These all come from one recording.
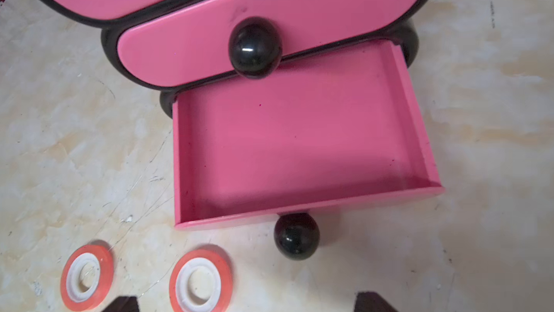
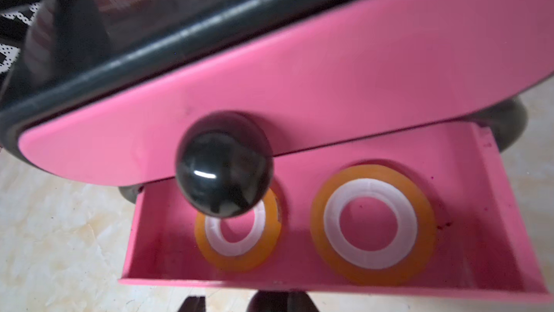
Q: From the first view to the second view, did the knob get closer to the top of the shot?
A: no
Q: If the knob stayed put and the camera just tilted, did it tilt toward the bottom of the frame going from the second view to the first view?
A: yes
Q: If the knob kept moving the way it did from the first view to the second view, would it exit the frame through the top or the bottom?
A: the bottom
